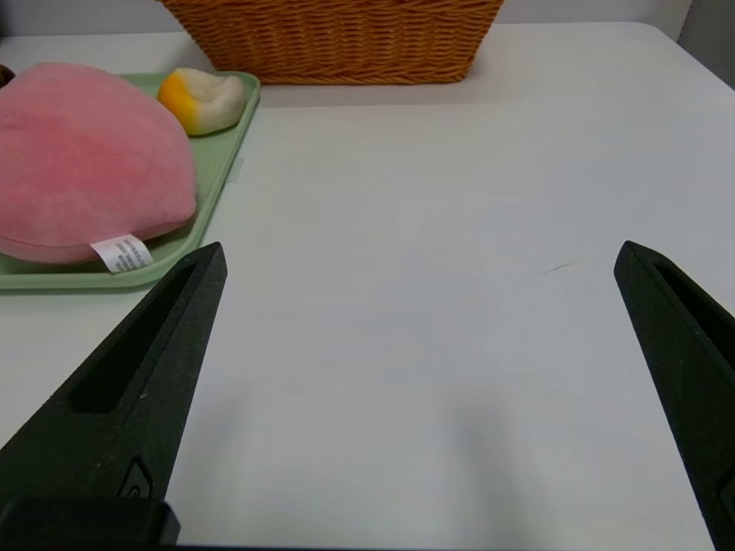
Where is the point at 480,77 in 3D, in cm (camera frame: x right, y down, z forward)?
(10.1, -17.7, 45.2)

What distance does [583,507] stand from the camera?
176mm

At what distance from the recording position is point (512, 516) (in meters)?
0.17

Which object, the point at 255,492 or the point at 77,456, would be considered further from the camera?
the point at 255,492

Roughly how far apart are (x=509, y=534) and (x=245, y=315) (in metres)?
0.15

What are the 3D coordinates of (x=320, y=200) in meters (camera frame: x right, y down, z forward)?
(-0.029, -0.047, 0.319)

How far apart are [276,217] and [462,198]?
0.378 ft

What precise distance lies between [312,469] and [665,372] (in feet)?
0.44

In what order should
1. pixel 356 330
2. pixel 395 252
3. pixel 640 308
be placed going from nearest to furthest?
pixel 640 308 → pixel 356 330 → pixel 395 252

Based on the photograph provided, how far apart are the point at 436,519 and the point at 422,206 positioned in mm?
187

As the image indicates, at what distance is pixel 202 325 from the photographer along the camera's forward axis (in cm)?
10.5

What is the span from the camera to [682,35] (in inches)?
22.33

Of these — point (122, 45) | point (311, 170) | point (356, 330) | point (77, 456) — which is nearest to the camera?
point (77, 456)

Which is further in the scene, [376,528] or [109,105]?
[109,105]

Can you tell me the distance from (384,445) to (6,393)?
0.17 metres

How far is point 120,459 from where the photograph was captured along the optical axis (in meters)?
0.07

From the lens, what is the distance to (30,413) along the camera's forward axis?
0.21 meters

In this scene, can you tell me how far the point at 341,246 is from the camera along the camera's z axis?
11.25 inches

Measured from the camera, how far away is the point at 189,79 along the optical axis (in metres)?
0.37

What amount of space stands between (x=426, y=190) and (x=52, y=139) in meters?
0.20

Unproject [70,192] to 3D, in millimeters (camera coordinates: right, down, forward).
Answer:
(-140, -39, 241)

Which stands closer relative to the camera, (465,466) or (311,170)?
(465,466)

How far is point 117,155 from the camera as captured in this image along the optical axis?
0.25 metres
